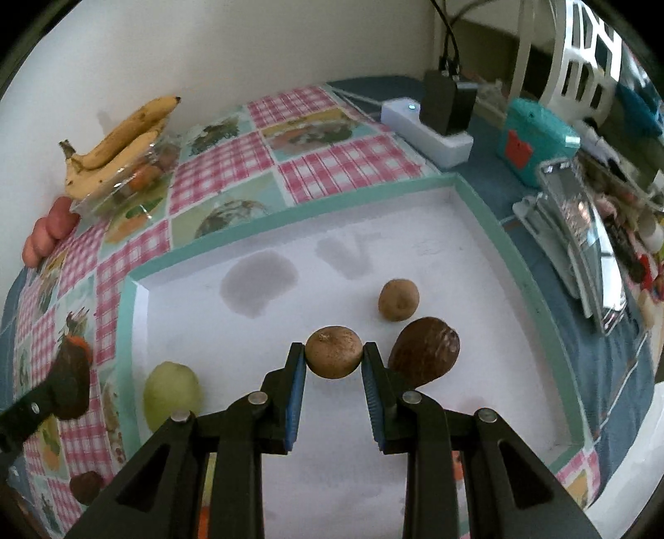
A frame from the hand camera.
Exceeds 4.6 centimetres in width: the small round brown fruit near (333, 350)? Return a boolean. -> false
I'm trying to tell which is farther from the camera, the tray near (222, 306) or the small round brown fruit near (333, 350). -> the tray
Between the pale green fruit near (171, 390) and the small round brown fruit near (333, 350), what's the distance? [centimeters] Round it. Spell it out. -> ten centimetres
